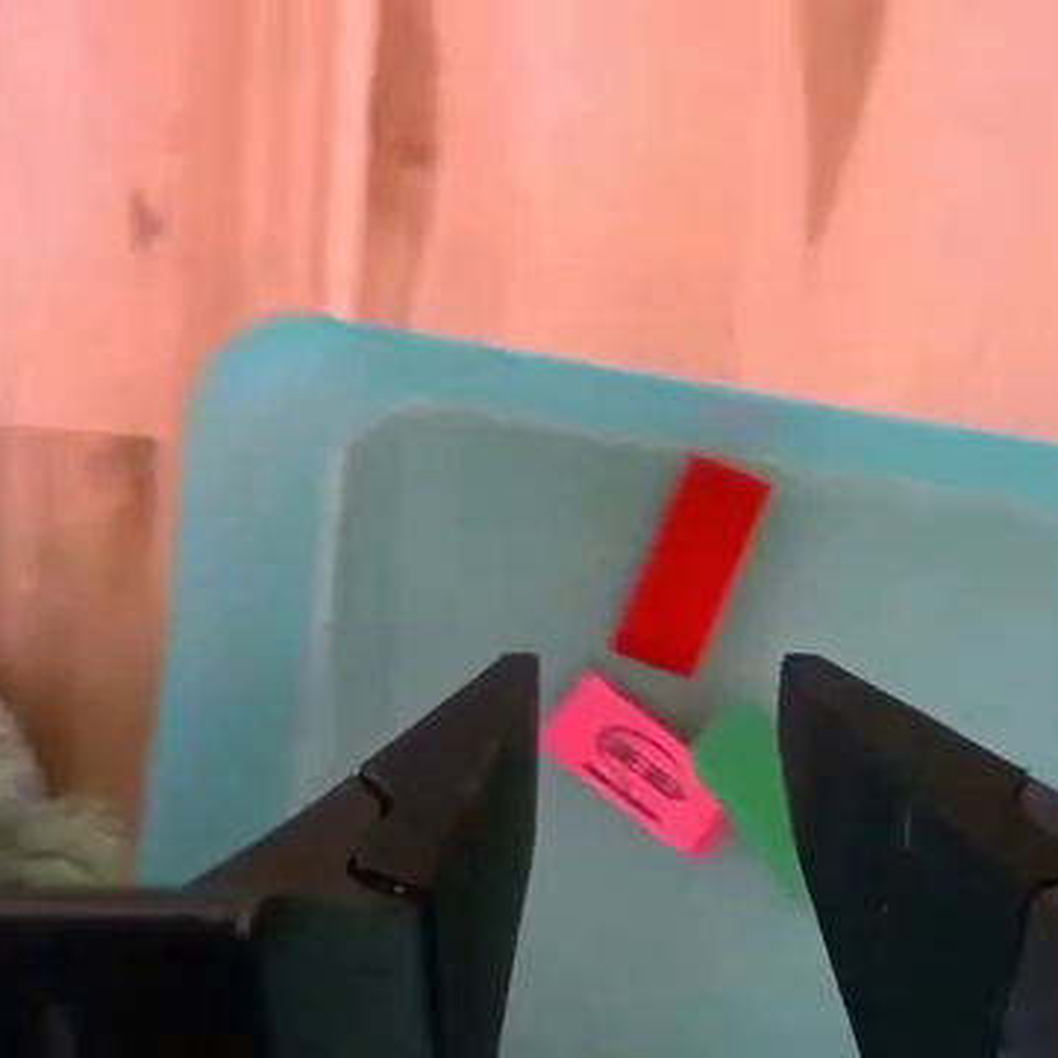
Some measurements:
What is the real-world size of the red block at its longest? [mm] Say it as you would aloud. Fifty millimetres
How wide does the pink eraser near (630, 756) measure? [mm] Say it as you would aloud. Twenty-three millimetres
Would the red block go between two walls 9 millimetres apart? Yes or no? No
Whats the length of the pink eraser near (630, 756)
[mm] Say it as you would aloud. Fifty-one millimetres
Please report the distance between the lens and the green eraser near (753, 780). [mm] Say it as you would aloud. Two hundred twenty-two millimetres
